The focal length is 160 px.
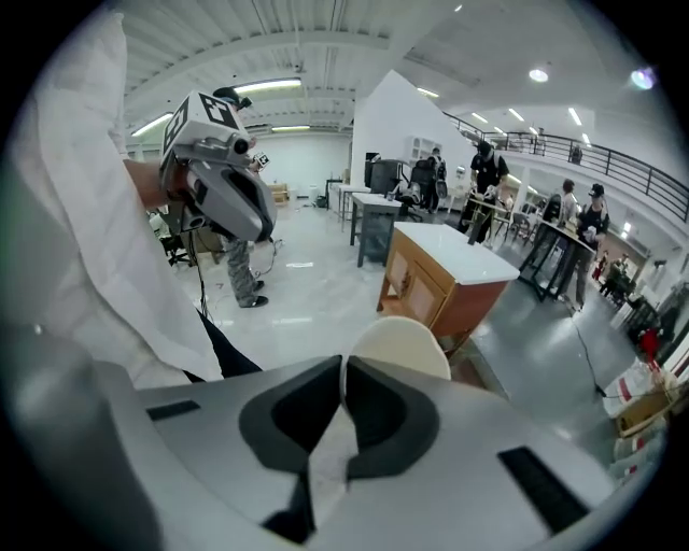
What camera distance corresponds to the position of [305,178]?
17.257ft

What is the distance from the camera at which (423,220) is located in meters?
3.06

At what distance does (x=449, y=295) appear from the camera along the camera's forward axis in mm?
541

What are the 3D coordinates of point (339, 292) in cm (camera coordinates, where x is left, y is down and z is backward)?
(4.6, 17.3, -155.9)

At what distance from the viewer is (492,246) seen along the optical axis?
6.946 ft

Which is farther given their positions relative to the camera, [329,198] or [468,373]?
[329,198]

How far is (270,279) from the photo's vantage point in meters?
1.68

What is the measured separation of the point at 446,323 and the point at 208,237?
2743 millimetres

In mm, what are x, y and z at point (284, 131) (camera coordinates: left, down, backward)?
(1977, -4734, -4199)

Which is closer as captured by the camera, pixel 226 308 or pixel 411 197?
pixel 226 308

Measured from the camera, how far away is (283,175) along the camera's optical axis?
5.07 meters

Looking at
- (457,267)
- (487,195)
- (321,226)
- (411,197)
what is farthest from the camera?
(321,226)

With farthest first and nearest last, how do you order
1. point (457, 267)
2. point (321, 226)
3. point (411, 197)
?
point (321, 226), point (411, 197), point (457, 267)

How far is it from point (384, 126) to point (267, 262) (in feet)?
12.42

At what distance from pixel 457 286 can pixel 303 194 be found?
20.398 ft

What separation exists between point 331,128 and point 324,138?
0.41 meters

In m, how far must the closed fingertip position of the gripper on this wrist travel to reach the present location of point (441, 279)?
0.61

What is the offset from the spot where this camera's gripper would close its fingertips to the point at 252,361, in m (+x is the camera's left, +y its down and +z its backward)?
(0.606, 0.527, -0.821)

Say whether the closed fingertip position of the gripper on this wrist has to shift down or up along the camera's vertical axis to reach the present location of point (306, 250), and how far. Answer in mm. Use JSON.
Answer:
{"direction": "up", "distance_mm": 398}

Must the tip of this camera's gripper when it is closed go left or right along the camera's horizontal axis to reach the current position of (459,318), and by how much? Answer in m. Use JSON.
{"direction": "right", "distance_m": 0.530}

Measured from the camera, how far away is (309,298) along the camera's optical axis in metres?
1.47

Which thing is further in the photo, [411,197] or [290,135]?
[290,135]

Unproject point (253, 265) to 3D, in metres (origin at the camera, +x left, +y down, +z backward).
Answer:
(1.145, -0.114, -1.898)

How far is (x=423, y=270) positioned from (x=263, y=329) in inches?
45.92

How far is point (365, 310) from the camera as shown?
137.8 cm

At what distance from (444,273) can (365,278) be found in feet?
4.00

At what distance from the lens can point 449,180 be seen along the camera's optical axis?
3.93 meters
